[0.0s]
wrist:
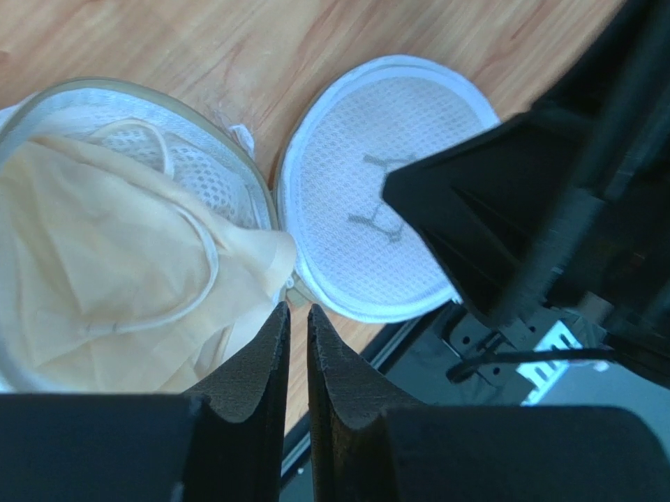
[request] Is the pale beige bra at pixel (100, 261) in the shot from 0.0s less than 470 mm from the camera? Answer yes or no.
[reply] Yes.
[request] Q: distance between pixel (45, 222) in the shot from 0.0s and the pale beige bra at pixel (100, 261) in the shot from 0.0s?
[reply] 31 mm.
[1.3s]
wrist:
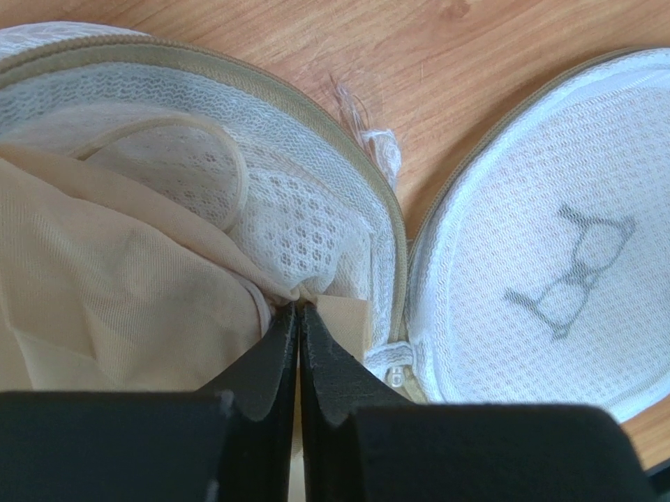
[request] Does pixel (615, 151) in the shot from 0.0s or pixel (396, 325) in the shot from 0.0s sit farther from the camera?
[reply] Pixel (396, 325) in the shot from 0.0s.
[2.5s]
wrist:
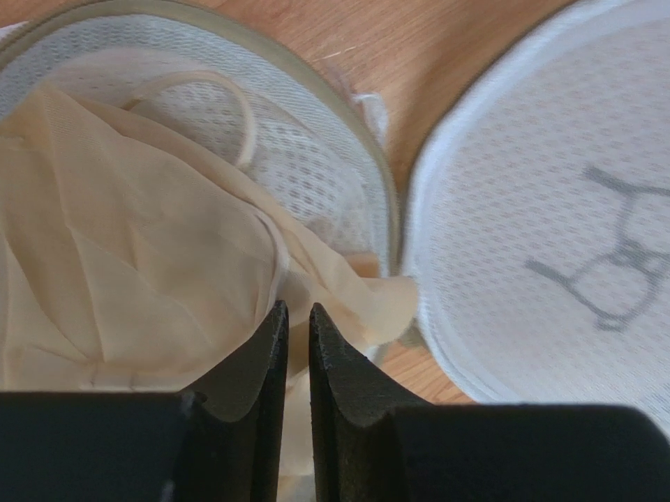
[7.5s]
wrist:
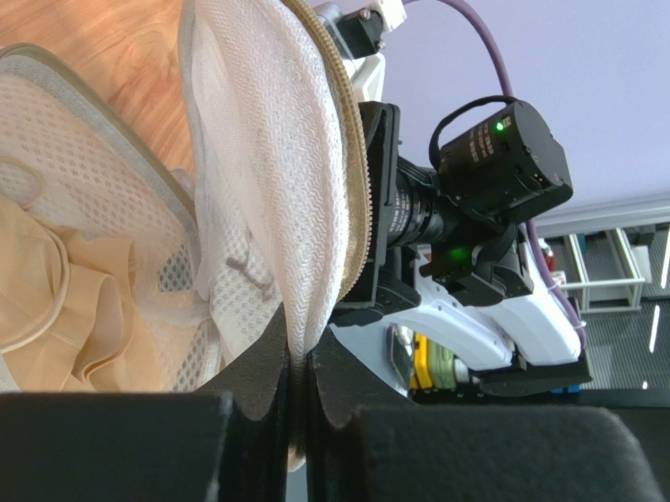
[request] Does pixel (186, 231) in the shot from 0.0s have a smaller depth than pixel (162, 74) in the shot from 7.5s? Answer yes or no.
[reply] Yes.
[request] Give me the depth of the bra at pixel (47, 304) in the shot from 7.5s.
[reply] 224 mm.
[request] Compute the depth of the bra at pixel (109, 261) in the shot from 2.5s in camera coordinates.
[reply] 156 mm.
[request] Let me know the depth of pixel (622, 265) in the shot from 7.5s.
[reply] 4264 mm.
